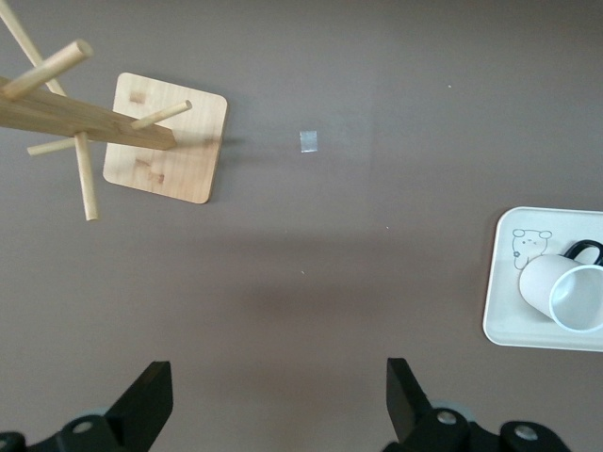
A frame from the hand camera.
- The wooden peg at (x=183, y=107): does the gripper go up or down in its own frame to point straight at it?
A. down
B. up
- B. up
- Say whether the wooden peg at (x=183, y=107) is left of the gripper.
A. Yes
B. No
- A. Yes
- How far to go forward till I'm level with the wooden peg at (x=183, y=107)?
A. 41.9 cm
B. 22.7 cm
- B. 22.7 cm
